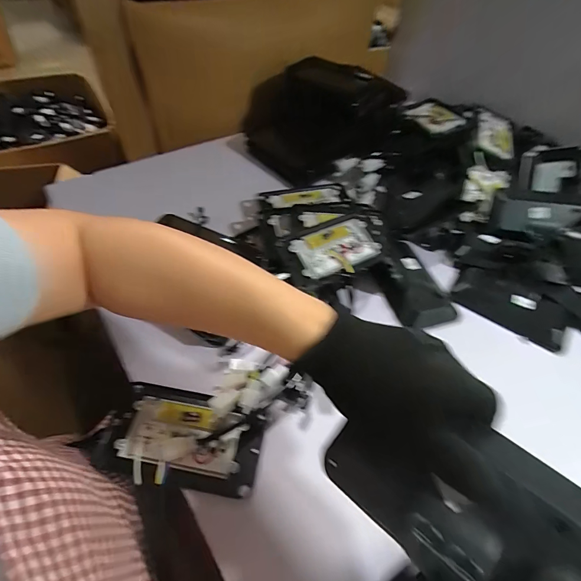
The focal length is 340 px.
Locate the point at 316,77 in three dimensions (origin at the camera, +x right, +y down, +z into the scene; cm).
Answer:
(4.9, -39.5, 62.8)

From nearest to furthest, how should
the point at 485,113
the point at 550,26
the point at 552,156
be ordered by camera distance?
the point at 552,156 < the point at 485,113 < the point at 550,26

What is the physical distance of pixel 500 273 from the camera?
0.482 m

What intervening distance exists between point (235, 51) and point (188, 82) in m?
0.175

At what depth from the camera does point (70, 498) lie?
21.1 centimetres

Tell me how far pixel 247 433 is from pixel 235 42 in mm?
800

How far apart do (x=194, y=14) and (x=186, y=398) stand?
693mm

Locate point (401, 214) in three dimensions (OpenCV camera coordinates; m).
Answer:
(0.180, -0.123, 0.549)

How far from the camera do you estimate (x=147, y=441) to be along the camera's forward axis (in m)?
0.335

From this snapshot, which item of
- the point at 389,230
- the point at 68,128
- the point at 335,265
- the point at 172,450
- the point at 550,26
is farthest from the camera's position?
the point at 68,128

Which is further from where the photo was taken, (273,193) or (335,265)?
(273,193)

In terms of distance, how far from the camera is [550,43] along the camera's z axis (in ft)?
2.899

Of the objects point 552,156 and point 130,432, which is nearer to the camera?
point 130,432

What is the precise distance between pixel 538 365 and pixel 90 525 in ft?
1.638

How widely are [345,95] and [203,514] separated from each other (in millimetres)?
664

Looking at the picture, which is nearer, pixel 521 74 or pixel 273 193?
pixel 273 193

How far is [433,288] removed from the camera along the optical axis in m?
0.469

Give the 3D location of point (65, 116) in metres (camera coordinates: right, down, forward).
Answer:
(-1.002, -0.776, 1.505)

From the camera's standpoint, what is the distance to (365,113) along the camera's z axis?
618 mm

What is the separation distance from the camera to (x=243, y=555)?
28.4cm

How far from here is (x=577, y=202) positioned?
531 mm

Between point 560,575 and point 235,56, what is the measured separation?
3.211 ft

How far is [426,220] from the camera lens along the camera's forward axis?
536mm
